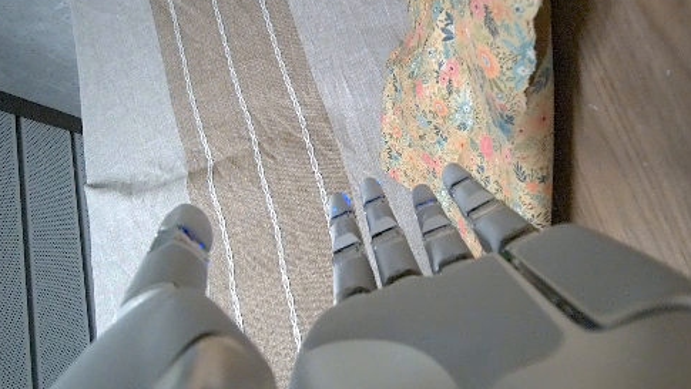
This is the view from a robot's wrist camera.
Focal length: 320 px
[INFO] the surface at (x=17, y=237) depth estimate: 1232 millimeters.
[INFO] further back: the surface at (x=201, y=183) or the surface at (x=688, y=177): The surface at (x=201, y=183).
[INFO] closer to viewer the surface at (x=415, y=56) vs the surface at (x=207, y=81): The surface at (x=415, y=56).
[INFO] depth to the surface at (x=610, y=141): 168 millimeters.
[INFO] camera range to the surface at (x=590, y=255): 65 millimeters.
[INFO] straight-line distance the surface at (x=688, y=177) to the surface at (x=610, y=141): 47 millimeters.
